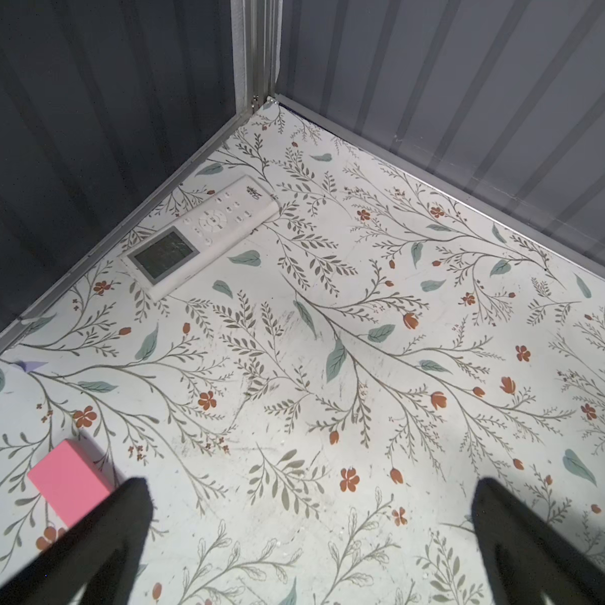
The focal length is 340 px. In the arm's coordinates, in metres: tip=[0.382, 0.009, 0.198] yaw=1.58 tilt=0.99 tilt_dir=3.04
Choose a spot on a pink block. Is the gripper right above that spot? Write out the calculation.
Pink block: at (66, 477)
Spot straight below the gripper: (267, 501)
Gap right in the picture ≈ -0.137 m
Gap up in the picture ≈ 0.012 m
Picture right, in the arm's axes = (cos(yaw), sin(yaw)) = (cos(1.58), sin(1.58)) = (-0.009, 1.000)
Picture up, in the arm's axes = (-sin(yaw), cos(yaw)) = (-1.000, -0.009)
Move = gap right × picture right + gap up × picture up = -0.137 × (-0.009, 1.000) + 0.012 × (-1.000, -0.009) = (-0.011, -0.137) m
New position = tip + move = (0.382, 0.009) + (-0.011, -0.137) = (0.371, -0.128) m
Distance to move = √((-0.011)² + (-0.137)²) = 0.137 m
Lined up (within 0.02 m)? 0.137 ≥ 0.02, so no
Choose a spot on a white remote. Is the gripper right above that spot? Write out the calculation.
White remote: at (194, 240)
Spot straight below the gripper: (267, 501)
Gap right in the picture ≈ -0.082 m
Gap up in the picture ≈ 0.201 m
Picture right, in the arm's axes = (cos(yaw), sin(yaw)) = (cos(1.58), sin(1.58)) = (-0.009, 1.000)
Picture up, in the arm's axes = (-sin(yaw), cos(yaw)) = (-1.000, -0.009)
Move = gap right × picture right + gap up × picture up = -0.082 × (-0.009, 1.000) + 0.201 × (-1.000, -0.009) = (-0.200, -0.084) m
New position = tip + move = (0.382, 0.009) + (-0.200, -0.084) = (0.182, -0.075) m
Distance to move = √((-0.200)² + (-0.084)²) = 0.217 m
Lined up (within 0.02 m)? 0.217 ≥ 0.02, so no
